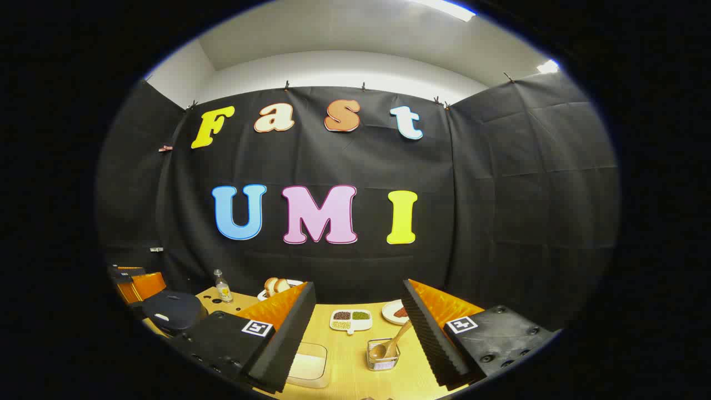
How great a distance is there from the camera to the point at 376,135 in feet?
3.161

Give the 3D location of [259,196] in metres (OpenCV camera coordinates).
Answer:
(-0.475, -0.041, 0.776)

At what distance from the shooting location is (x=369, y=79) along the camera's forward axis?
3.414 feet

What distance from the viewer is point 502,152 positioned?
2.501ft

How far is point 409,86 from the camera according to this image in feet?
3.770

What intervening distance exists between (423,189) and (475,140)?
1.949 feet

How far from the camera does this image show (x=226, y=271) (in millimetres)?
691

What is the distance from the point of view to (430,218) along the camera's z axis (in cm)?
98.5

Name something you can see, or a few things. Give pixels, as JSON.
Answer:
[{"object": "wooden spoon", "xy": [391, 344]}, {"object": "pale wooden desk", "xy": [356, 355]}]

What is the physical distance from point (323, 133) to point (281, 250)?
70.6 cm

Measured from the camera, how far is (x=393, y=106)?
40.97 inches

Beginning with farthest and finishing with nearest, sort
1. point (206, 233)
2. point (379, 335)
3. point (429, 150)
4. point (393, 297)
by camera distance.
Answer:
point (429, 150), point (393, 297), point (206, 233), point (379, 335)

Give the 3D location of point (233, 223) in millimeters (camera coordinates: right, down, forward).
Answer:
(-616, 106, 733)

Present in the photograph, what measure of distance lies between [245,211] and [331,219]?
0.440 m

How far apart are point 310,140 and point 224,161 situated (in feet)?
1.620

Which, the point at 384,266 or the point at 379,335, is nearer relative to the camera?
the point at 379,335

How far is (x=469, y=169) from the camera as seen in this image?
0.983 meters
